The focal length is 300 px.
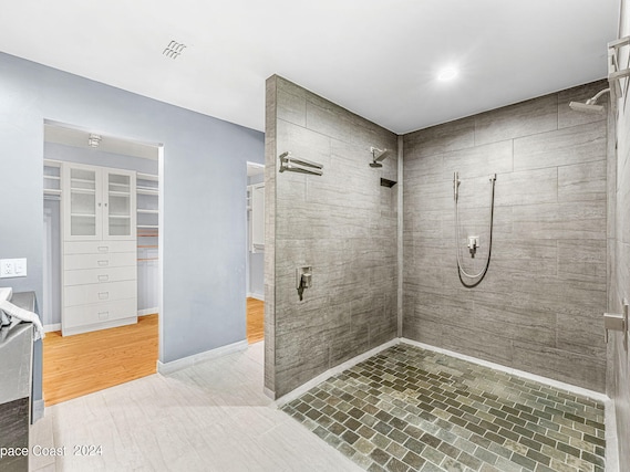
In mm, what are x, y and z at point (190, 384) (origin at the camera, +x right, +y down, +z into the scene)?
(-1060, 1263, 2542)

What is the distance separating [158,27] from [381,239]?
2640 mm

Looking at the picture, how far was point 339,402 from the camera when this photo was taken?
2321 mm

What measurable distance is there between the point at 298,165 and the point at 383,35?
103 cm

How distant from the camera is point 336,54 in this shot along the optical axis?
82.0 inches

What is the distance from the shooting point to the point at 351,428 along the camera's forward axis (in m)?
2.02

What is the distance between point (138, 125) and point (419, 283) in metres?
3.21

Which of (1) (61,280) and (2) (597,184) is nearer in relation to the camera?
(2) (597,184)

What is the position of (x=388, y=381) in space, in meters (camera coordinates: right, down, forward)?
(0.62, 1.26, 2.65)

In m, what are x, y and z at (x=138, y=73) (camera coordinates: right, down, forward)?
(-1.33, -1.22, 2.23)

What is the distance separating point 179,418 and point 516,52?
336 cm

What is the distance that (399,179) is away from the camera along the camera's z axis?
363 cm

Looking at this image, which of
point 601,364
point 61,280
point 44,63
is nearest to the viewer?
point 44,63

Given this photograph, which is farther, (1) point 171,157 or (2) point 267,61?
(1) point 171,157

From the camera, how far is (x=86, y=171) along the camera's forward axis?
3.90 m

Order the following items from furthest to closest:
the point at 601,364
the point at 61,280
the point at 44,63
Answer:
the point at 61,280
the point at 601,364
the point at 44,63

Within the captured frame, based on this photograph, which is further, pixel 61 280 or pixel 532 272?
pixel 61 280

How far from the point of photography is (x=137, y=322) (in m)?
4.35

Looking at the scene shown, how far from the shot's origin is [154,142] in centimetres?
268

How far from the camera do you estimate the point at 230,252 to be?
3.27 meters

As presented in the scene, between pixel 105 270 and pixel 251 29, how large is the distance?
3778 mm

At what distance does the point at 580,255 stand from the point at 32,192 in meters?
4.13

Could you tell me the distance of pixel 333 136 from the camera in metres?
2.82
